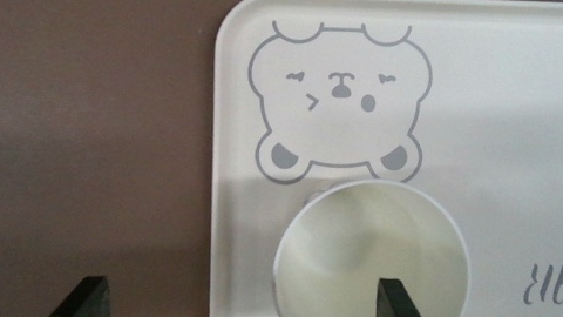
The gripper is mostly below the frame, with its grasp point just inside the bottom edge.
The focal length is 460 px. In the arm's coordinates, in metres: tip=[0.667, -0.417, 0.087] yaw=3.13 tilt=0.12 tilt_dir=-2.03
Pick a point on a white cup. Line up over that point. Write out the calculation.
White cup: at (365, 231)
Going straight down, the gripper lands at: (244, 247)
Gap right in the image ≈ 0.067 m
Gap up in the image ≈ 0.007 m
Image right, in the arm's axes = (cos(yaw), sin(yaw)) = (cos(3.13), sin(3.13)) = (-1.000, 0.012)
Image up, in the arm's axes = (-sin(yaw), cos(yaw)) = (-0.012, -1.000)
Move = gap right · image right + gap up · image up = 0.067 · (-1.000, 0.012) + 0.007 · (-0.012, -1.000) = (-0.067, -0.006) m
Target = tip + move = (0.667, -0.417) + (-0.067, -0.006) = (0.600, -0.423) m
Length of the move = √((-0.067)² + (-0.006)²) = 0.067 m
Already lined up (within 0.02 m)? 0.067 ≥ 0.02, so no
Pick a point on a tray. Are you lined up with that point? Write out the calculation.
Tray: at (500, 107)
Going straight down, the gripper lands at: (244, 247)
Gap right in the image ≈ 0.148 m
Gap up in the image ≈ 0.075 m
Image right, in the arm's axes = (cos(yaw), sin(yaw)) = (cos(3.13), sin(3.13)) = (-1.000, 0.012)
Image up, in the arm's axes = (-sin(yaw), cos(yaw)) = (-0.012, -1.000)
Move = gap right · image right + gap up · image up = 0.148 · (-1.000, 0.012) + 0.075 · (-0.012, -1.000) = (-0.149, -0.073) m
Target = tip + move = (0.667, -0.417) + (-0.149, -0.073) = (0.518, -0.490) m
Length of the move = √((-0.149)² + (-0.073)²) = 0.166 m
Lined up (within 0.02 m)? 0.166 ≥ 0.02, so no
